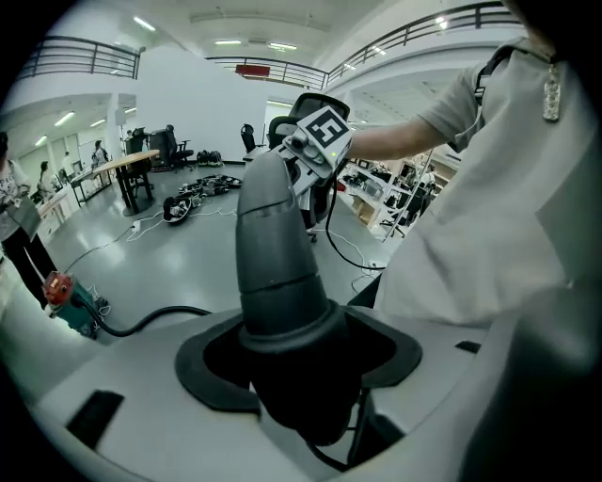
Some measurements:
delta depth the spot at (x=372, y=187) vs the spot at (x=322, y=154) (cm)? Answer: Approx. 206 cm.
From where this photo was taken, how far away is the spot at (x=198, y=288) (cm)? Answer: Approx. 91 cm.
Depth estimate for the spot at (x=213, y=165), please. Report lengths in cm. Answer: Approx. 323 cm.
